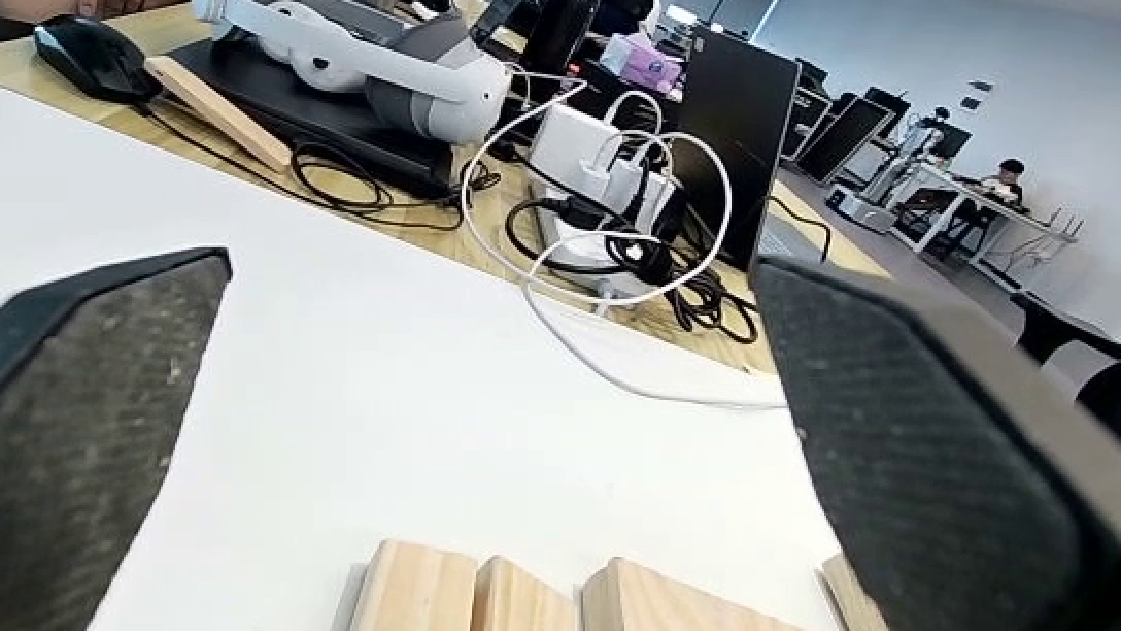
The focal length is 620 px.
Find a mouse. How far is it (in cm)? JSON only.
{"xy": [93, 54], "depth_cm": 47.9}
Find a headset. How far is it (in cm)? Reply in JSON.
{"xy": [427, 81], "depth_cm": 54.3}
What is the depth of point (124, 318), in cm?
6.9
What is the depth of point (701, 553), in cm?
31.4
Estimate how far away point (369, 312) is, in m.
0.376
